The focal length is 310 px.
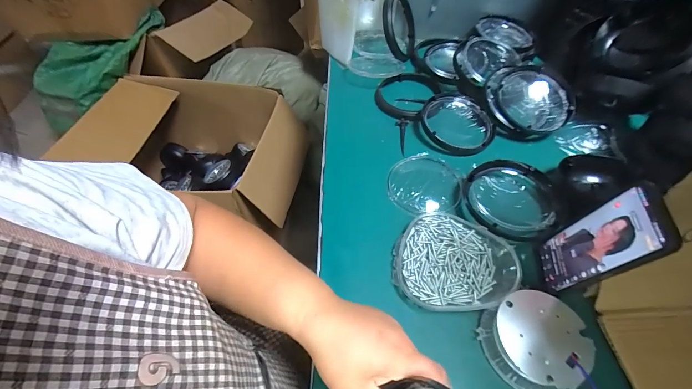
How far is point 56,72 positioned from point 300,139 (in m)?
1.071

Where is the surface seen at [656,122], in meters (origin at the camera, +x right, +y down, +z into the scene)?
(0.487, -0.113, 0.493)

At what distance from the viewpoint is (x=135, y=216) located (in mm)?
270

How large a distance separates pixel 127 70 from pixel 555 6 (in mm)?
1481

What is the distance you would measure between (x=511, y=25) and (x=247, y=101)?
0.866 m

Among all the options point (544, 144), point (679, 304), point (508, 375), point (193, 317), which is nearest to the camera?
point (193, 317)

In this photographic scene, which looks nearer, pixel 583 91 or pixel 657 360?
pixel 657 360

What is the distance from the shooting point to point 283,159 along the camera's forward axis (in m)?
1.198

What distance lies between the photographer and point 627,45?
588 mm

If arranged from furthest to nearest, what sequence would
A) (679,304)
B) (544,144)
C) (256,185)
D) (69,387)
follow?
1. (256,185)
2. (544,144)
3. (679,304)
4. (69,387)

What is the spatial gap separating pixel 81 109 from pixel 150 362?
152.8cm

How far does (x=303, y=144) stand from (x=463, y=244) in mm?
873

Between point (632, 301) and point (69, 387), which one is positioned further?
point (632, 301)

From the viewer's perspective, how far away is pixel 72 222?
0.705ft

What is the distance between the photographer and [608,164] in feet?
1.640

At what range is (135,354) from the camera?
21.1 centimetres

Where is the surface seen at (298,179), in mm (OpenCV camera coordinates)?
(-181, -58, 1200)

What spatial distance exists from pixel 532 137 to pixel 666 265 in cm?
27.7

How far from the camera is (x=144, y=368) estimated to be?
21.1 centimetres

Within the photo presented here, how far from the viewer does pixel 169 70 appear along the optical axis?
147.7 centimetres

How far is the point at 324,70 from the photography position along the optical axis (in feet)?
5.123

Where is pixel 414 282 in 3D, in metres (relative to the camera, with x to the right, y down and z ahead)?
(0.089, 0.114, 0.407)

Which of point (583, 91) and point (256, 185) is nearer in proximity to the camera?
point (583, 91)
